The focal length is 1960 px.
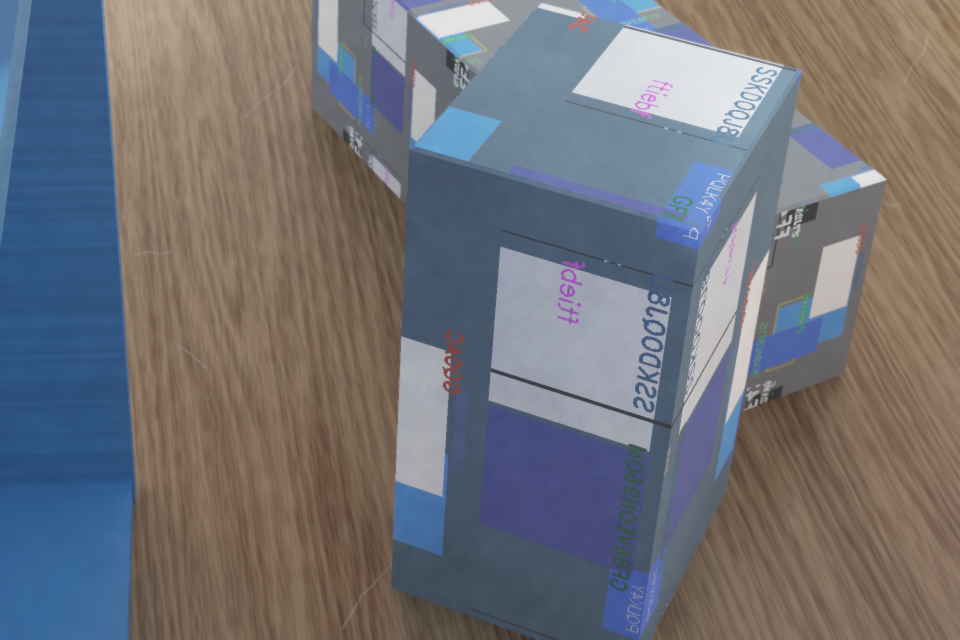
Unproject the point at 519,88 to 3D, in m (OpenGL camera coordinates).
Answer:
(0.009, 0.051, -0.432)

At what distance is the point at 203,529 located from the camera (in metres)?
0.50

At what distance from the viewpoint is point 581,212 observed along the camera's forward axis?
401mm

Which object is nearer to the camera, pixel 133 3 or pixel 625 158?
pixel 625 158

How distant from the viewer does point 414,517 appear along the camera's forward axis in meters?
0.47

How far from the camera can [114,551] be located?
48.3 cm

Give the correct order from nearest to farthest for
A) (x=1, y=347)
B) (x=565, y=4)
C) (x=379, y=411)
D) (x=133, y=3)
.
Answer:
(x=1, y=347)
(x=379, y=411)
(x=565, y=4)
(x=133, y=3)

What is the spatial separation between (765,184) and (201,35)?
1.031ft

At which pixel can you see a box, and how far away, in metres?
[580,321], 0.417 metres

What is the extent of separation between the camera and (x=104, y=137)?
440mm

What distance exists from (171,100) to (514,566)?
0.27 m

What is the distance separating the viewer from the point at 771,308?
1.746ft

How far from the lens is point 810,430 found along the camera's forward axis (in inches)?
21.57

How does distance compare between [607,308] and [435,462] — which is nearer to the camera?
[607,308]

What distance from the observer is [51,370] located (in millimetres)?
479

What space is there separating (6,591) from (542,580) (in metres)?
0.13

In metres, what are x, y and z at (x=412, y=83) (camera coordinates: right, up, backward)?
(-0.020, 0.072, -0.596)

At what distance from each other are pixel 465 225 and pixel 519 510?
0.252 feet
